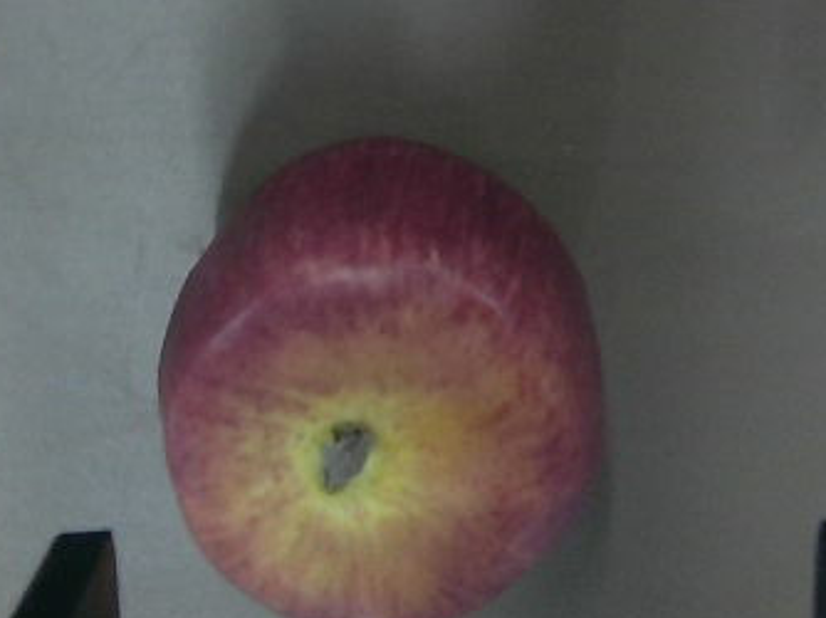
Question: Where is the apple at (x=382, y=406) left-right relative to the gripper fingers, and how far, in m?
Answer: 0.011 to the left

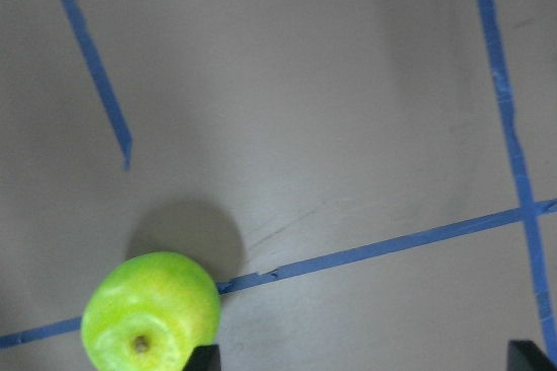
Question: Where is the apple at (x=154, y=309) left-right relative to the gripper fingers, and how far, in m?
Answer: 0.112 to the left

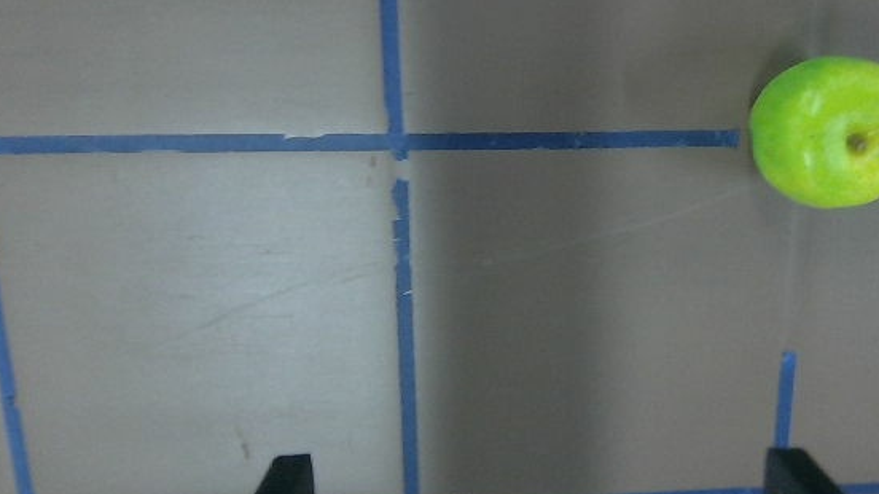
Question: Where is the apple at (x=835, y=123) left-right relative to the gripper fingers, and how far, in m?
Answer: 0.164 to the right

